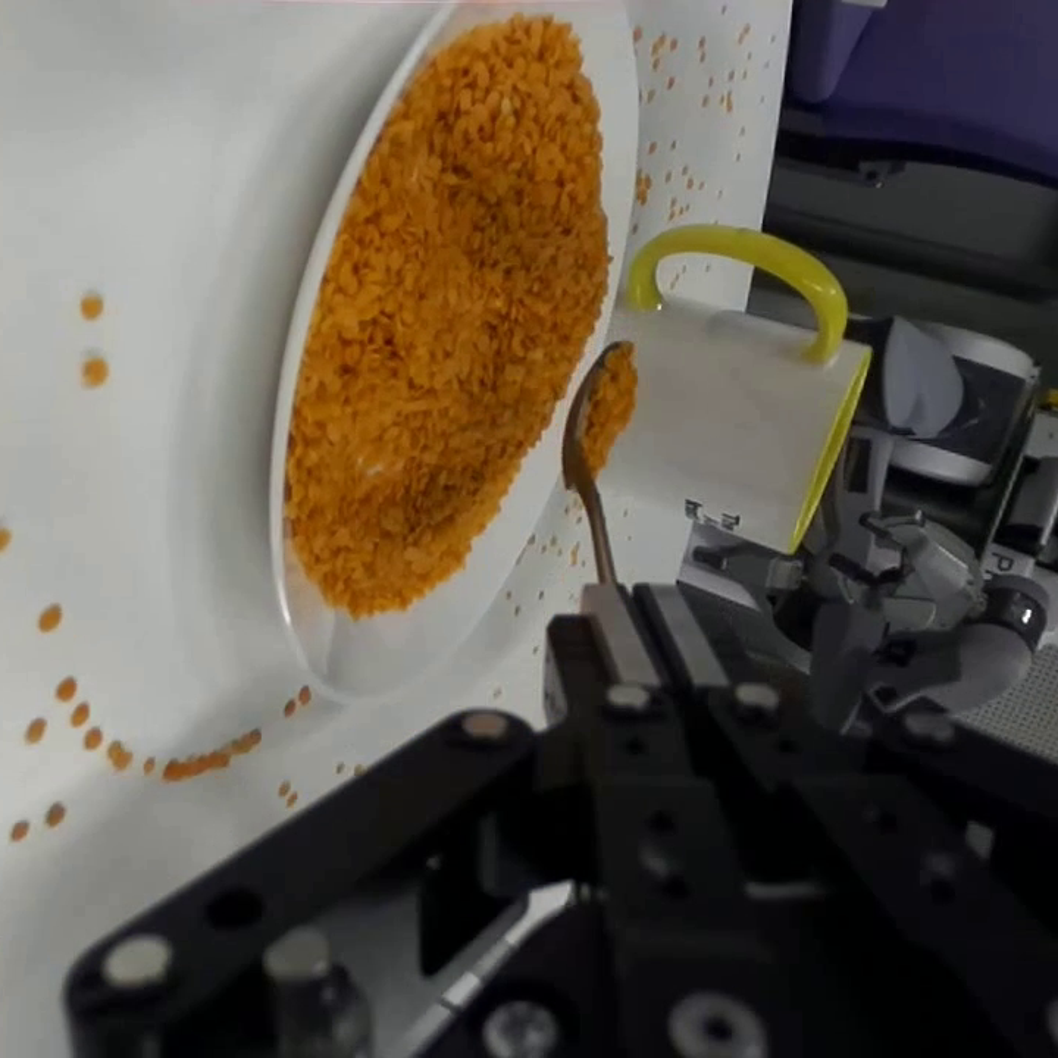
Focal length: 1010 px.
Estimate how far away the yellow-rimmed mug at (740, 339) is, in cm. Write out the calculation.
Physical span ≈ 9.8 cm
Opposite edges: (680, 506), (777, 240)
Apparent span = √((777 − 680)² + (506 − 240)²) = 283 px
Distance = focal length × physical span ÷ apparent span = 1010 × 9.8 ÷ 283 = 35.0 cm
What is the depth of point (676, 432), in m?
0.357
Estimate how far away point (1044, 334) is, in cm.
237.6
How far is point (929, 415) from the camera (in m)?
1.630
